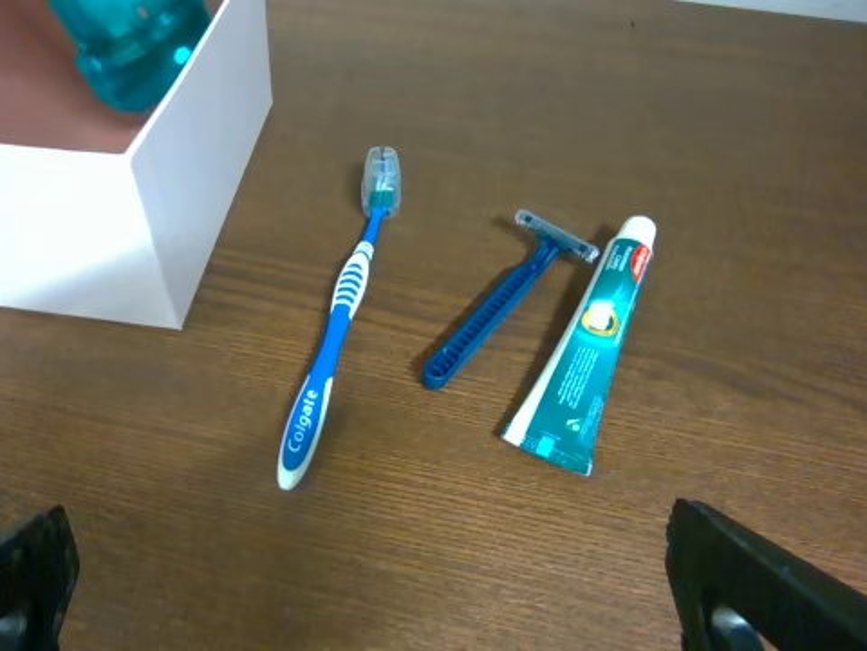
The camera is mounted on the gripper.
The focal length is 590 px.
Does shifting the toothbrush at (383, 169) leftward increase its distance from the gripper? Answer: No.
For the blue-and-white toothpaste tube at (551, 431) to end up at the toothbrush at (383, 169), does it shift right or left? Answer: left
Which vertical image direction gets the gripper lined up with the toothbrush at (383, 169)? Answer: up
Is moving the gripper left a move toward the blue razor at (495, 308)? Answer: No.
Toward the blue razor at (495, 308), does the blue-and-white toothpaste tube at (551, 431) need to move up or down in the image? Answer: up
